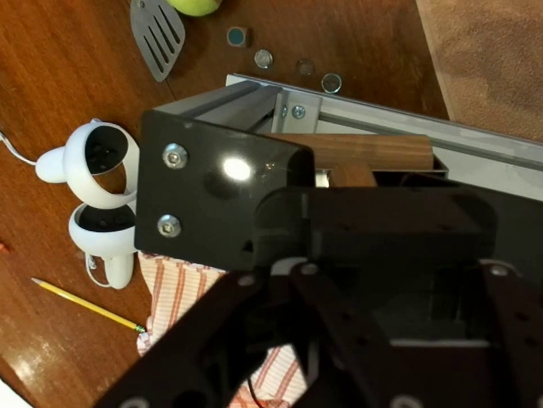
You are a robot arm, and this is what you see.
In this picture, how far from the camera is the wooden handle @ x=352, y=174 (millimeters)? 194 millimeters
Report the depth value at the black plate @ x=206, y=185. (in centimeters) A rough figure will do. 22 centimeters
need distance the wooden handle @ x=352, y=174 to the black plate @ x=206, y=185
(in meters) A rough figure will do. 0.08 meters
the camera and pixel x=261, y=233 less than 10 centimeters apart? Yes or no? no
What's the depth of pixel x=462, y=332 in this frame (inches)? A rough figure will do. 5 inches
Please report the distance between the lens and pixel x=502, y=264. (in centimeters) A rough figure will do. 13 centimeters
